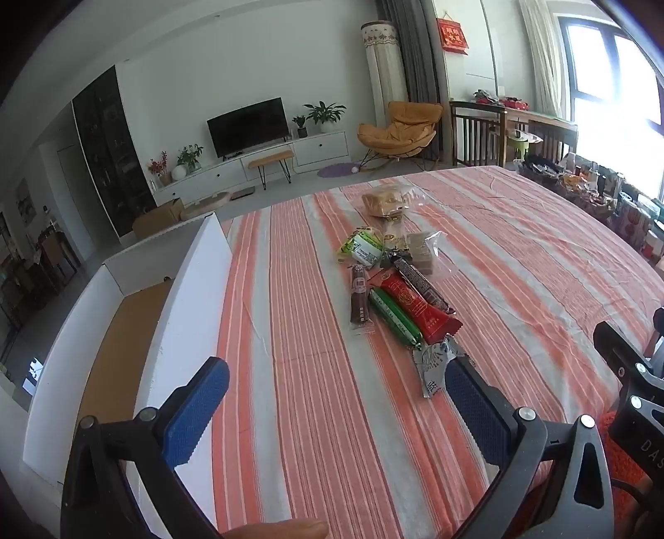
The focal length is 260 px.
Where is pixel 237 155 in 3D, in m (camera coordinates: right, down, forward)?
(-1.115, -1.472, 2.495)

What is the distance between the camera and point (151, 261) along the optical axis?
0.411m

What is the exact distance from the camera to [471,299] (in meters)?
0.338

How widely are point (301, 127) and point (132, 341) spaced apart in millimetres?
2843

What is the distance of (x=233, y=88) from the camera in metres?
2.054

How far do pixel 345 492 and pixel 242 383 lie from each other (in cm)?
16.0

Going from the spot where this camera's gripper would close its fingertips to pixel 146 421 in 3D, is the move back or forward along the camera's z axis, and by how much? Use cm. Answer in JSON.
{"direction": "back", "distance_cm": 7.5}

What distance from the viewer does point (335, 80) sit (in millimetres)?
2224

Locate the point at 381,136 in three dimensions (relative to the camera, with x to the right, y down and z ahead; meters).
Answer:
(0.482, -1.540, 2.317)

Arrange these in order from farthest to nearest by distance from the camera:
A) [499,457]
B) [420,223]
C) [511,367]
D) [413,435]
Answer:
[420,223] → [511,367] → [413,435] → [499,457]

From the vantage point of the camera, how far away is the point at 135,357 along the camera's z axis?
10.59 inches

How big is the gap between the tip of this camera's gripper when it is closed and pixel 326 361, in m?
0.155

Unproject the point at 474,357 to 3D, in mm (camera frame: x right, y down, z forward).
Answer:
(163, 86, 260)

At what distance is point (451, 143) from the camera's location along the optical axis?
210.2 cm

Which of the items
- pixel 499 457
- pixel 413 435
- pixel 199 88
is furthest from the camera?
pixel 199 88

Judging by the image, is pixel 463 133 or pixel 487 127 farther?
pixel 463 133

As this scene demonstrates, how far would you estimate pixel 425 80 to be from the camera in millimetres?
1914

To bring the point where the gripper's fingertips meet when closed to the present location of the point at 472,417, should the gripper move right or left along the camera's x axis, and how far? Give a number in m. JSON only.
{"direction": "right", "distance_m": 0.052}

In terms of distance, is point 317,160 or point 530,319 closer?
point 530,319

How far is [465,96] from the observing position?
1.825m

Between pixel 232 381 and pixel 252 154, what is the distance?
2.749m

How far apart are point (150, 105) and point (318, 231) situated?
3.191m

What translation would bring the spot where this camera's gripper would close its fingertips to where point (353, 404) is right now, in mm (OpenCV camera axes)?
(19, 84, 103)

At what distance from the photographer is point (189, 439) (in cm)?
6.5

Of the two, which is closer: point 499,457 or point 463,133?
point 499,457

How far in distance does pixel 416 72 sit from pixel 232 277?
9.625ft

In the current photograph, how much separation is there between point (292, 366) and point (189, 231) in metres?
0.314
